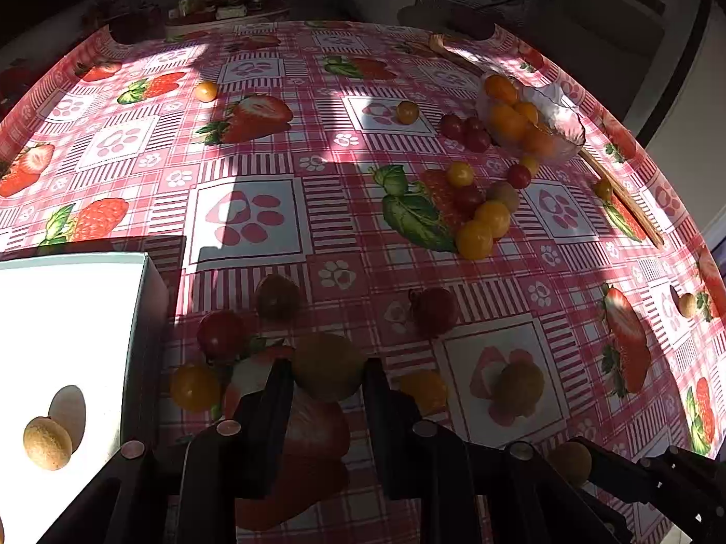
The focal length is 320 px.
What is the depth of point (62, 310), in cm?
13.9
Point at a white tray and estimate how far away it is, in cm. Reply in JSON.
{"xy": [146, 294], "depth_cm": 12.3}
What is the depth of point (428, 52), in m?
0.393
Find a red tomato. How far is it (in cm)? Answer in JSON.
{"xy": [221, 333], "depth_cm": 13.1}
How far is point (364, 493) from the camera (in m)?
0.115
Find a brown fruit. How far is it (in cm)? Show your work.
Location: (278, 296)
Edge pixels: (276, 323), (280, 275)
Span in the image = sqrt((280 - 276)^2 + (323 - 275)^2) = 48 px
Real span: about 2.2 cm
Depth = focal length * real span / span in the image = 320 * 2.2 / 48 = 14.7 cm
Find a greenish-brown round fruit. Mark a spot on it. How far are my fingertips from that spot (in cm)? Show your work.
Where the fingertips would meet: pixel (327, 369), depth: about 13.1 cm
Greenish-brown round fruit: pixel (329, 364), depth: about 11.2 cm
Forward = object depth - fingertip depth = 11.2 - 13.1 = -1.9 cm
Right of the fingertips: about 0.1 cm
Down from the fingertips: about -0.7 cm
Distance = sqrt(forward^2 + right^2 + down^2) = sqrt((-1.9)^2 + 0.1^2 + (-0.7)^2) = 2.0 cm
